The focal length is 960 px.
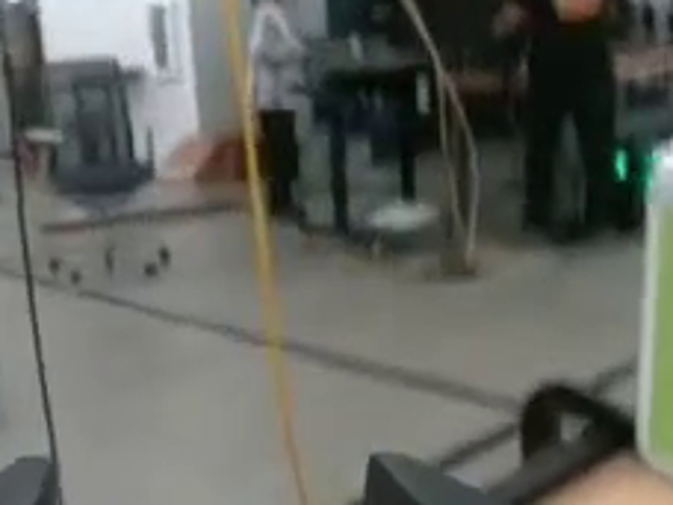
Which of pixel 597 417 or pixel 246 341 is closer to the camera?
pixel 597 417

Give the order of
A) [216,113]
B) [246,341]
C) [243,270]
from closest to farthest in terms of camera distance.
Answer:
[246,341], [243,270], [216,113]

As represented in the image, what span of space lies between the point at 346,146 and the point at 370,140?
14.3 centimetres

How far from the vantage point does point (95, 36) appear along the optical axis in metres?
5.472

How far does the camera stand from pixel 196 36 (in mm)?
5567

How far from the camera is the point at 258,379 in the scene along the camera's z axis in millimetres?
3280

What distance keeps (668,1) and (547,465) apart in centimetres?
533.5

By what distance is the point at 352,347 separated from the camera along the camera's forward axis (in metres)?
3.588

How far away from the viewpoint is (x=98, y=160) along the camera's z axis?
17.456 ft

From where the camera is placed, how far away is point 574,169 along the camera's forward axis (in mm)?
4761

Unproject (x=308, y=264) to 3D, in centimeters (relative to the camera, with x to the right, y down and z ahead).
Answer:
(-15.3, 6.1, 478.2)

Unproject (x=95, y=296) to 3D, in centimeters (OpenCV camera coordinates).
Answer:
(-113.0, 20.5, 440.3)

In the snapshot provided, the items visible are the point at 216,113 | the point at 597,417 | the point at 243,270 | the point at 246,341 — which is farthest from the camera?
the point at 216,113

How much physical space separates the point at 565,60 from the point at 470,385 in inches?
79.14

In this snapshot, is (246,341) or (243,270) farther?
(243,270)

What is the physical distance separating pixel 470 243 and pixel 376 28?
1.088 m

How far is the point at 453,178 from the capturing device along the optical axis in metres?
4.789

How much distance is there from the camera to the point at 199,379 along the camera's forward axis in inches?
129.74

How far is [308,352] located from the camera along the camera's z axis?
357.2 cm

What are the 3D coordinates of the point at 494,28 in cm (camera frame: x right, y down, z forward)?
(68.3, -101.6, 471.7)

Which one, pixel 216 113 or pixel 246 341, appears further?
pixel 216 113

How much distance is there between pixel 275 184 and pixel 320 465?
2882 mm

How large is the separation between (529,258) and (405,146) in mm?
831
